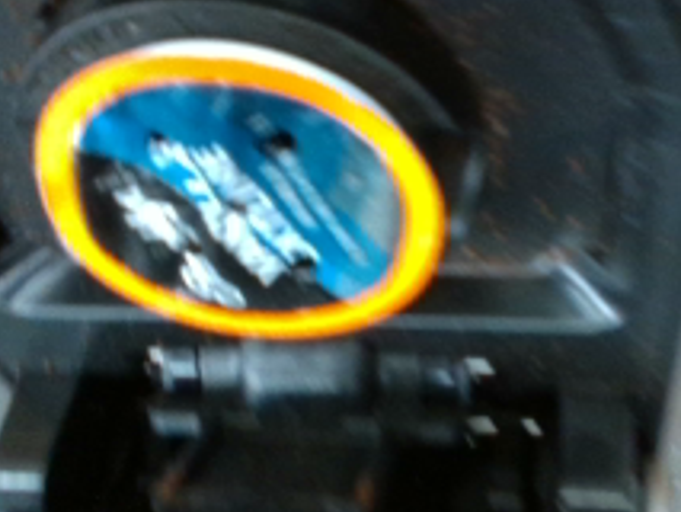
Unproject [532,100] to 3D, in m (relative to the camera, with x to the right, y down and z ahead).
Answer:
(0.024, -0.019, 0.119)

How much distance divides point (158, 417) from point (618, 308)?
0.254 feet

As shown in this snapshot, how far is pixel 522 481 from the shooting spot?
17.1 centimetres

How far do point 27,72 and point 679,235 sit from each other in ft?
0.270

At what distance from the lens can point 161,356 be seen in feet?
0.559

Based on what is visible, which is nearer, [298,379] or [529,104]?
[529,104]

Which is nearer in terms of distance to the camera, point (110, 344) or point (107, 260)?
point (107, 260)

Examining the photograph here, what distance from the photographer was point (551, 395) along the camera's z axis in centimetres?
16.4

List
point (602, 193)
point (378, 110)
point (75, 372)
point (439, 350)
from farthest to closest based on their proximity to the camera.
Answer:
point (75, 372), point (439, 350), point (602, 193), point (378, 110)

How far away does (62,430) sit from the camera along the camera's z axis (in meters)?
0.173

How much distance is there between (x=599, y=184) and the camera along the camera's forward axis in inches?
5.11

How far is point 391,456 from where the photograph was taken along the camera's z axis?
15.7 centimetres

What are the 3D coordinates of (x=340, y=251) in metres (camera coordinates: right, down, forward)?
(0.000, -0.001, 0.126)

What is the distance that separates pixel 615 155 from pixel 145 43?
0.192ft

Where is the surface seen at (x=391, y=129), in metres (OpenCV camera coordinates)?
(0.006, -0.014, 0.108)

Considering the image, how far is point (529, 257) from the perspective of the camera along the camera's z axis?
14.6 centimetres

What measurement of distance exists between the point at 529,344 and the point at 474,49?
0.056 metres

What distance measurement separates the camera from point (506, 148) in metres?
0.127

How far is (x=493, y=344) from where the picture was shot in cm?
15.3

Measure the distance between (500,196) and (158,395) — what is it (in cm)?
7.1

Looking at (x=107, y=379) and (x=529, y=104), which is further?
(x=107, y=379)

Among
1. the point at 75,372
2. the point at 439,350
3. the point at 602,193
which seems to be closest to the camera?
the point at 602,193

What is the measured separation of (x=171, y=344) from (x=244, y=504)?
32 millimetres
